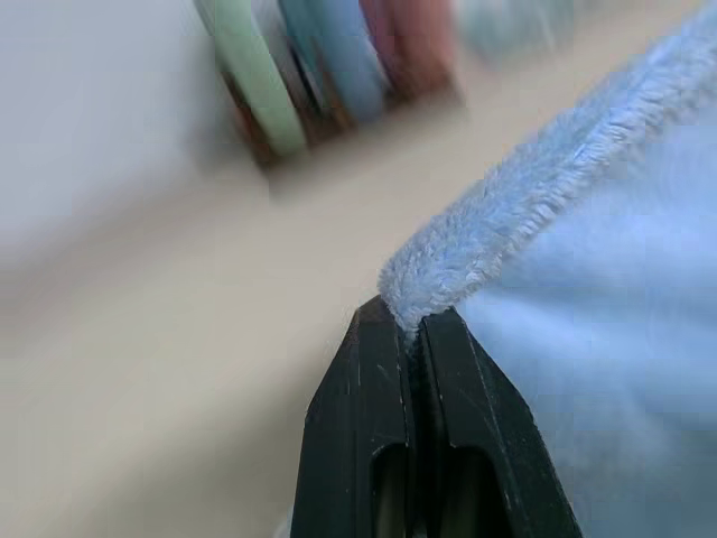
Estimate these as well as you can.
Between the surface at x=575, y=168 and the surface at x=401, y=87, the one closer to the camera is the surface at x=575, y=168.
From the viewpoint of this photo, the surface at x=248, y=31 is 32.8cm away.
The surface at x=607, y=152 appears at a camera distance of 8.9cm.
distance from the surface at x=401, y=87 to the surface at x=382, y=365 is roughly 41.5cm
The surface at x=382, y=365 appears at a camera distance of 7.2cm.
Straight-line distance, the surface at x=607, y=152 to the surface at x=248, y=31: 31.4cm.
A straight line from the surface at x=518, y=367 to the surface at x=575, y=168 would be 4.1cm long.
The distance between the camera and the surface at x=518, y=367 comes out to 9.1cm.
